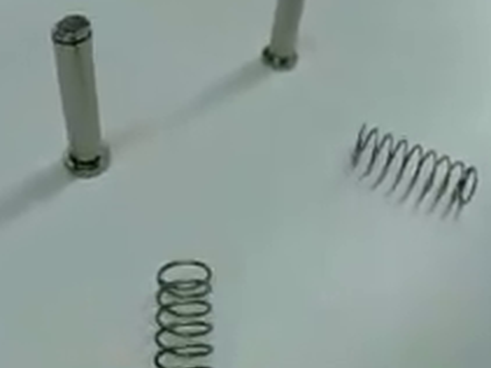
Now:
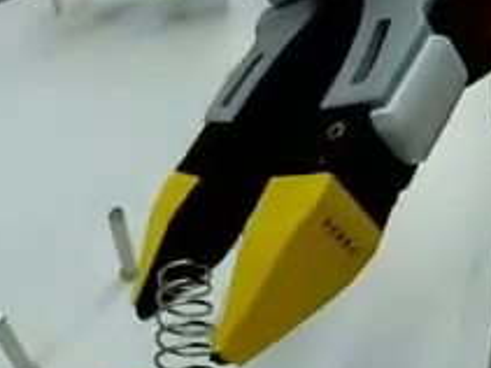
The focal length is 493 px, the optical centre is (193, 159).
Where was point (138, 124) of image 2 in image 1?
out of view
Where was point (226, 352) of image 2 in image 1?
moved
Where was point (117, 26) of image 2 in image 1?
out of view
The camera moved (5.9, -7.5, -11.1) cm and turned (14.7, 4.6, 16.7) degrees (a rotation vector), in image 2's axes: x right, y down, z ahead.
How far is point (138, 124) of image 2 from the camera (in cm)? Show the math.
Match in image 1: out of view, so can't triangulate
Depth by eye ≈ 53.9 cm
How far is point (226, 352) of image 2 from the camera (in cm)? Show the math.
Match in image 1: it moved, so can't triangulate
Depth by eye ≈ 11.4 cm
